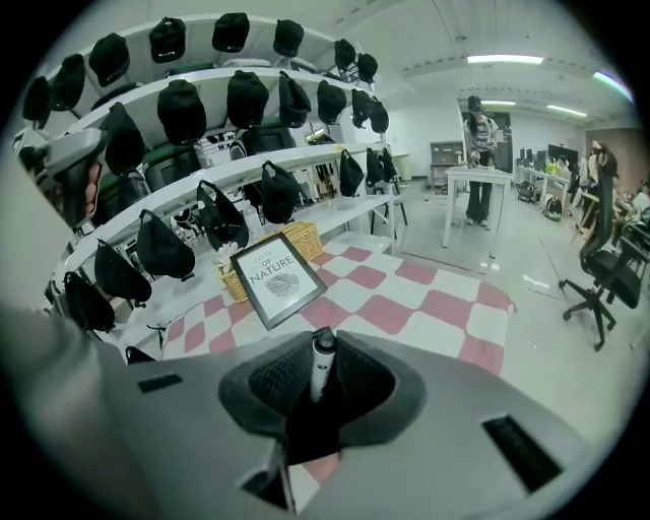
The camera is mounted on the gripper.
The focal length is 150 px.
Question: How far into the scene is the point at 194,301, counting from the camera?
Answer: Roughly 47 centimeters.

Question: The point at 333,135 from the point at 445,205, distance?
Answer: Roughly 239 centimeters.

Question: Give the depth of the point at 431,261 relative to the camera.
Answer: Roughly 124 centimeters.

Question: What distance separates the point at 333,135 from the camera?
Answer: Roughly 127 centimeters.

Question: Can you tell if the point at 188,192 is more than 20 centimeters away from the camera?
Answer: Yes.

